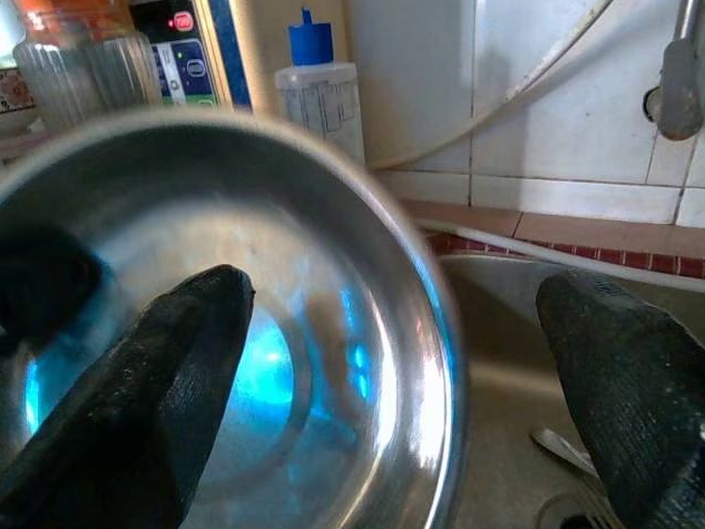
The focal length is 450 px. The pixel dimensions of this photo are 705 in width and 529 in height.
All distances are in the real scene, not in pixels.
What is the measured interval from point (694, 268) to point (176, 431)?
1.340 ft

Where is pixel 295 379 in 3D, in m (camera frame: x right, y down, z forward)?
(-0.018, 0.036, 0.142)

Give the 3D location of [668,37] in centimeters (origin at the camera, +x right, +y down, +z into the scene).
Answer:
(24.7, -17.8, 34.5)

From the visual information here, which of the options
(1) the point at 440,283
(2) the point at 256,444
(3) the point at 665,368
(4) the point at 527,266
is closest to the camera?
(3) the point at 665,368

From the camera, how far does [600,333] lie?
0.076 meters

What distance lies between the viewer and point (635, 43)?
356mm

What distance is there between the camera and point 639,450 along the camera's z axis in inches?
2.57

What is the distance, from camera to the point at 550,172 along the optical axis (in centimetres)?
43.0

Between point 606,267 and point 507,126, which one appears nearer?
point 606,267

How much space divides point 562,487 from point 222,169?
0.366 meters

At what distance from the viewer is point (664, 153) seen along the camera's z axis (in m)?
0.383

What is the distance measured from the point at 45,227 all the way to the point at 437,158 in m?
0.393

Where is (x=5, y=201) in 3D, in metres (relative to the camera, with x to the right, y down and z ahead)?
(-0.104, -0.019, 0.133)

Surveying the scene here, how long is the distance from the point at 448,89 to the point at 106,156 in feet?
1.221

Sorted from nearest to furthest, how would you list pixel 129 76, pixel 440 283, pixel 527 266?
pixel 440 283 → pixel 129 76 → pixel 527 266

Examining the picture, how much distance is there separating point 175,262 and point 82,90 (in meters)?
0.258

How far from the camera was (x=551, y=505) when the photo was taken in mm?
347

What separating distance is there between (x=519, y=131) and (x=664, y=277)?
0.179 m

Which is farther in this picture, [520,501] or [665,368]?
[520,501]

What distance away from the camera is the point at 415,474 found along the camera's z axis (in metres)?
0.119

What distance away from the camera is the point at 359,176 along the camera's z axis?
0.379ft

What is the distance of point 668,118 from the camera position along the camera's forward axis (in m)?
0.315

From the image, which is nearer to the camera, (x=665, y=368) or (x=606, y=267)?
(x=665, y=368)
